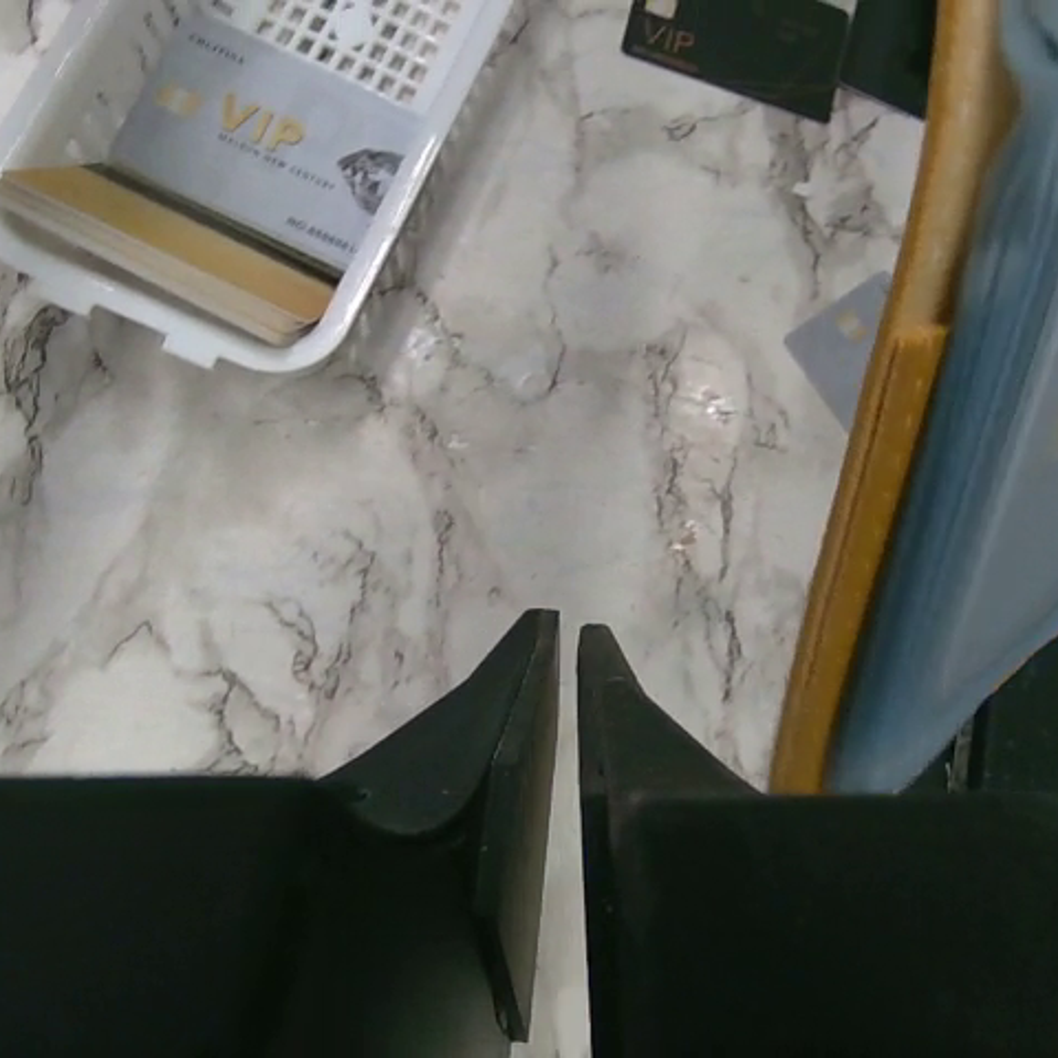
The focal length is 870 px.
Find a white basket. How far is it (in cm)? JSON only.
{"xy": [424, 56], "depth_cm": 30.4}
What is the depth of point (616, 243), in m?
0.308
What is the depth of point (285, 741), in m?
0.261
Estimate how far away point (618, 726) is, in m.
0.095
